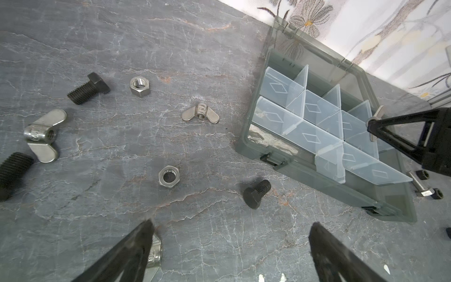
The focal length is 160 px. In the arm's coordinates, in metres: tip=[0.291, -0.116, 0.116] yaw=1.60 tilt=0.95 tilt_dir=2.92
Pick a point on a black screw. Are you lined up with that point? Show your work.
Black screw: at (256, 194)
Where the gripper would land, going straight down: (198, 224)
Gap right in the picture ≈ 0.067 m
Gap up in the picture ≈ 0.032 m
Picture right, in the arm's axes = (cos(yaw), sin(yaw)) = (cos(1.60), sin(1.60)) = (-0.029, 1.000)
Picture up, in the arm's axes = (-sin(yaw), cos(yaw)) = (-1.000, -0.029)
Move = gap right * picture right + gap up * picture up = 0.067 * (-0.029, 1.000) + 0.032 * (-1.000, -0.029) = (-0.034, 0.066) m
Goal = tip + move = (0.291, -0.116) + (-0.034, 0.066) = (0.257, -0.050) m
Distance to move = sqrt((-0.034)^2 + 0.066^2) = 0.074 m
Lined up (within 0.02 m)? 0.074 >= 0.02, so no
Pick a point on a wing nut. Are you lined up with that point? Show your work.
Wing nut: at (200, 115)
Where the gripper would land, going straight down: (198, 224)
Gap right in the picture ≈ -0.010 m
Gap up in the picture ≈ 0.137 m
Picture right, in the arm's axes = (cos(yaw), sin(yaw)) = (cos(1.60), sin(1.60)) = (-0.029, 1.000)
Picture up, in the arm's axes = (-sin(yaw), cos(yaw)) = (-1.000, -0.029)
Move = gap right * picture right + gap up * picture up = -0.010 * (-0.029, 1.000) + 0.137 * (-1.000, -0.029) = (-0.137, -0.014) m
Goal = tip + move = (0.291, -0.116) + (-0.137, -0.014) = (0.154, -0.130) m
Distance to move = sqrt((-0.137)^2 + (-0.014)^2) = 0.138 m
Lined up (within 0.02 m)? 0.138 >= 0.02, so no
